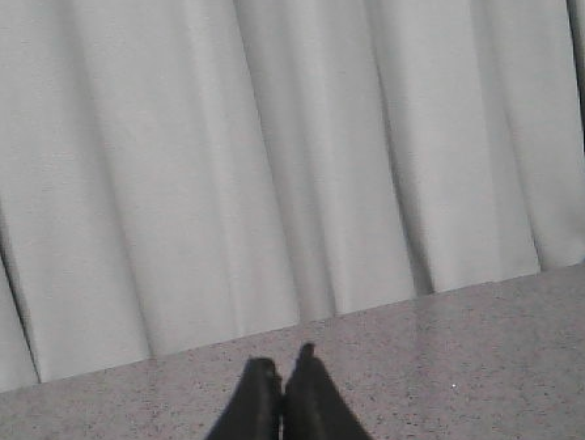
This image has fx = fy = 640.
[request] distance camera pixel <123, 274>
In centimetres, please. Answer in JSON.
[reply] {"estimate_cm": 62.4}
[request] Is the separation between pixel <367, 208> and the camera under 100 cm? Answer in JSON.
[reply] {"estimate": true}
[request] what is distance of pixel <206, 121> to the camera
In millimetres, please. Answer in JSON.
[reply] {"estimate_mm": 597}
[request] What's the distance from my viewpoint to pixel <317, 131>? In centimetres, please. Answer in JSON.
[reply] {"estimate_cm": 64.0}
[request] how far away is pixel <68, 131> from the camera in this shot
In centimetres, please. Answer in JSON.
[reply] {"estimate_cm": 57.9}
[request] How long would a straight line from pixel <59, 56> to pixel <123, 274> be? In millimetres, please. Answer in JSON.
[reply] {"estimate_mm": 208}
